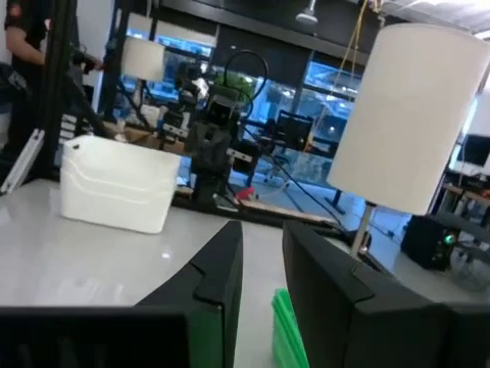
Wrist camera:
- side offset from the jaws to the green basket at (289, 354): right by 0.037 m
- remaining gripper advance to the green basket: 0.139 m
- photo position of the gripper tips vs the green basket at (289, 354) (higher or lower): higher
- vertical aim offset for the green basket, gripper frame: down by 0.203 m
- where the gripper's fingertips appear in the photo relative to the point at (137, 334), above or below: above
